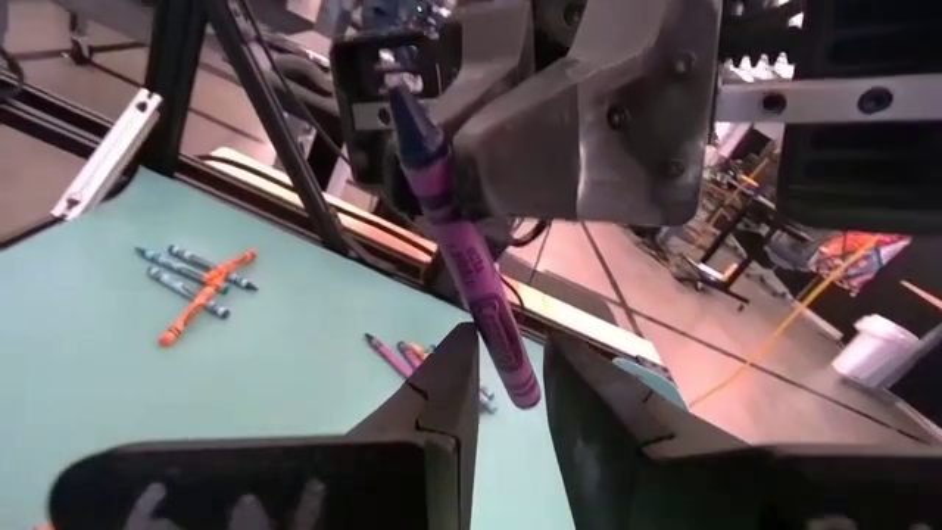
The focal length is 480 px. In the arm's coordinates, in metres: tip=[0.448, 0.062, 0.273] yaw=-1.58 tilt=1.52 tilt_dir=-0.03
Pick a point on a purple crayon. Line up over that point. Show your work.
Purple crayon: pixel (470, 258)
Spot straight below the gripper: below the image
Gap right in the image ≈ -0.017 m
Gap up in the image ≈ 0.016 m
Image right, in the arm's axes = (cos(yaw), sin(yaw)) = (cos(-1.58), sin(-1.58)) = (-0.009, -1.000)
Image up, in the arm's axes = (-sin(yaw), cos(yaw)) = (1.000, -0.009)
Move = gap right * image right + gap up * image up = -0.017 * (-0.009, -1.000) + 0.016 * (1.000, -0.009) = (0.016, 0.017) m
Goal = tip + move = (0.448, 0.062) + (0.016, 0.017) = (0.464, 0.079) m
Distance to move = sqrt(0.016^2 + 0.017^2) = 0.023 m
Lined up to begin with (within 0.02 m)? 0.023 >= 0.02, so no
